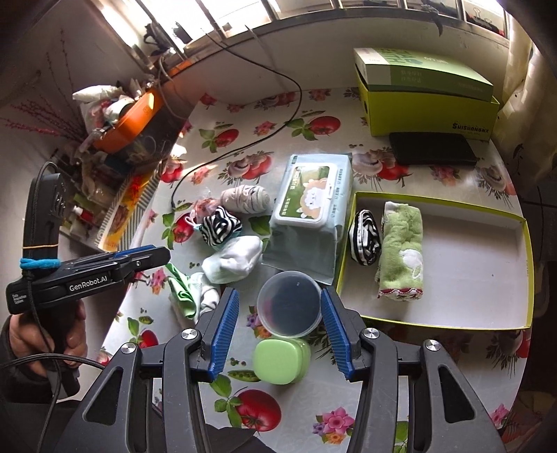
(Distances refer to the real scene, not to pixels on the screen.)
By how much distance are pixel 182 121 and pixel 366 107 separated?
22.40 inches

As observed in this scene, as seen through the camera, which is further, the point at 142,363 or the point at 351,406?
the point at 351,406

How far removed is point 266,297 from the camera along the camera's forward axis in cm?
22.1

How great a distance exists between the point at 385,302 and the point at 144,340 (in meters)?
0.430

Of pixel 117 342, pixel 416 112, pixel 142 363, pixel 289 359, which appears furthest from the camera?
pixel 117 342

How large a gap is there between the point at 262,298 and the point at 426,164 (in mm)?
323

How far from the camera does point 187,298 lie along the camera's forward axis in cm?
25.3

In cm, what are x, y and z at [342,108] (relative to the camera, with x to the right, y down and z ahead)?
(14.3, -28.7, 40.2)

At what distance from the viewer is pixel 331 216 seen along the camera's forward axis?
230 millimetres

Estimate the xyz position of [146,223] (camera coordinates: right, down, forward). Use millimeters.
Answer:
(-353, -34, 496)

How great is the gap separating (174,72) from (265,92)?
0.292 metres

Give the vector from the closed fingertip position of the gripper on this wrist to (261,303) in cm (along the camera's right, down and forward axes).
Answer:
(-1.8, 3.5, 9.1)

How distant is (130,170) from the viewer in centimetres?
63.6

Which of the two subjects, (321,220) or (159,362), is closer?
(159,362)

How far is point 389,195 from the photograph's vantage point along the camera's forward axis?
245mm

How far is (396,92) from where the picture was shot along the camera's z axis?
9.46 inches

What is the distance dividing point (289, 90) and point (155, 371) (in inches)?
23.82

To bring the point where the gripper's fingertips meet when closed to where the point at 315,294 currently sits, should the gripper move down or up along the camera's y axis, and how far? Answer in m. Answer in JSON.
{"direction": "down", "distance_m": 0.021}

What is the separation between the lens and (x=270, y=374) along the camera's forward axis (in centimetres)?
18.3

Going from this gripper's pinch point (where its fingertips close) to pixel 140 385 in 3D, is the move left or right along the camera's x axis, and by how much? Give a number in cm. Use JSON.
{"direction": "left", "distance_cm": 5.1}

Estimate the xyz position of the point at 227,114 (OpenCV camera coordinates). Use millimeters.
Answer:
(-146, -351, 533)

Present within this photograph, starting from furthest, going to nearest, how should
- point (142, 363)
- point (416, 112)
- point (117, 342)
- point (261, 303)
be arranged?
point (117, 342)
point (416, 112)
point (261, 303)
point (142, 363)

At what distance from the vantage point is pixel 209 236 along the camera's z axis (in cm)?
32.3

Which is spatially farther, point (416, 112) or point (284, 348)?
point (416, 112)

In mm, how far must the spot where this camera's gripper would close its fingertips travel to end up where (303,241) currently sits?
121

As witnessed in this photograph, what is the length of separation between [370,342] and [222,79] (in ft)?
2.105

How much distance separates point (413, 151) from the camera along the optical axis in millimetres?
284
